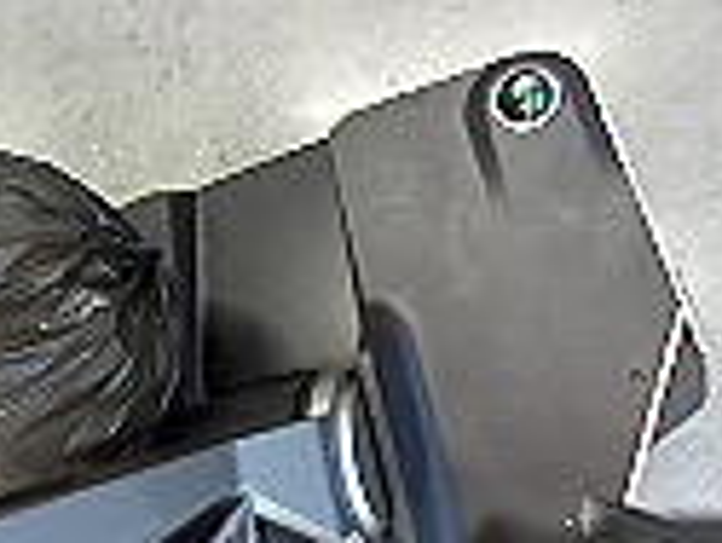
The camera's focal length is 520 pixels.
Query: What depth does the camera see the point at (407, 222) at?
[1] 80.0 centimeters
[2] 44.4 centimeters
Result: 2
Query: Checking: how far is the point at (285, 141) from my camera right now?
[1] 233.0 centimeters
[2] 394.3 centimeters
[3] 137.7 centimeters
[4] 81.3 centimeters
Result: 4
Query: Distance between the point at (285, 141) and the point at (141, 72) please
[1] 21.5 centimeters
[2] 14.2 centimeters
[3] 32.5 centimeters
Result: 3
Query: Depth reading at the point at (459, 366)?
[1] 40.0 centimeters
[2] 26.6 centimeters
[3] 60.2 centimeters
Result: 1
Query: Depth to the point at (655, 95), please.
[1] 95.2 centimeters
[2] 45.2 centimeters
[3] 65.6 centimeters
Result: 3
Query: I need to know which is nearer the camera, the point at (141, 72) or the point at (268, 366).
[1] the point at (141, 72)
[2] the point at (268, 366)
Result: 2
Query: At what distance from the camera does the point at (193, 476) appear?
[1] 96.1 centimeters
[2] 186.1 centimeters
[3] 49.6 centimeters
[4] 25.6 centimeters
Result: 4
